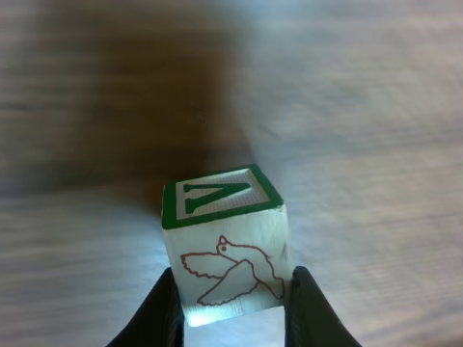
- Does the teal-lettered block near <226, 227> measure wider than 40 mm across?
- No.
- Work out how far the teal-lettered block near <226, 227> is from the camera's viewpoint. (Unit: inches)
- ~2.9 in.
